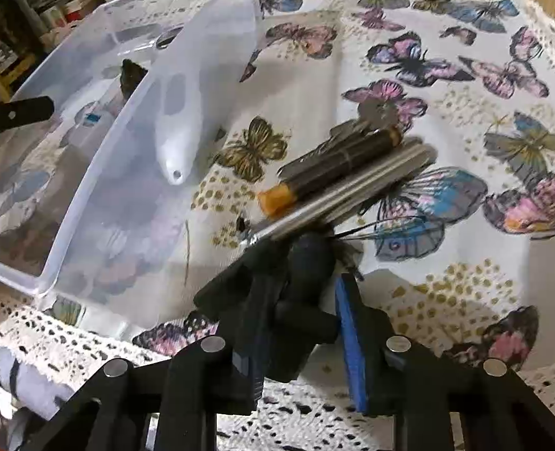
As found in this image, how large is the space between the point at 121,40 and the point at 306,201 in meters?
0.29

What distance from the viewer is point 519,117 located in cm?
15.9

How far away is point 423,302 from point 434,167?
2.93 inches

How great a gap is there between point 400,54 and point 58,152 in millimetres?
300

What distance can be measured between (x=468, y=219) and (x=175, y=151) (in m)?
0.16

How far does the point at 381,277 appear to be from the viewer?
0.13 metres

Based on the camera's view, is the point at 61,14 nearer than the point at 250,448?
No

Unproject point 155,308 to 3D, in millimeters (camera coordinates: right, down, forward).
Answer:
(-59, 40, 143)

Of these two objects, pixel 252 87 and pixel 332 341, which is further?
pixel 252 87

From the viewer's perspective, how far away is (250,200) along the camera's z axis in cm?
16.5

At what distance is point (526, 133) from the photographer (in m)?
0.15

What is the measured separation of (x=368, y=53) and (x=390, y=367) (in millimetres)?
228

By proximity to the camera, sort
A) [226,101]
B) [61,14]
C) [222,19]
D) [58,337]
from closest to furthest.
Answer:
1. [58,337]
2. [222,19]
3. [226,101]
4. [61,14]

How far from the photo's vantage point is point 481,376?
6.1cm

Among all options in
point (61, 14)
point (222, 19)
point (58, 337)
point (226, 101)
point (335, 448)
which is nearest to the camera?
point (335, 448)

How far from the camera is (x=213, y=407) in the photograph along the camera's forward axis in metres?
0.07

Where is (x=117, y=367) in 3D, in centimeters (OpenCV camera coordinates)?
(-4.2, 3.7, 7.0)

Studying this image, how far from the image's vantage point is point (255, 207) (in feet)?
0.53

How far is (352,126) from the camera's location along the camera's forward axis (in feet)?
0.59

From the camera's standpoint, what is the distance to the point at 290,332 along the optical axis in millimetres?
106

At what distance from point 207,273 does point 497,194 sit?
0.15 metres

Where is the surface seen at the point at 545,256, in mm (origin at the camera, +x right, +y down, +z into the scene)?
(121, 17, 107)

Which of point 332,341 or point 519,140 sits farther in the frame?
point 519,140
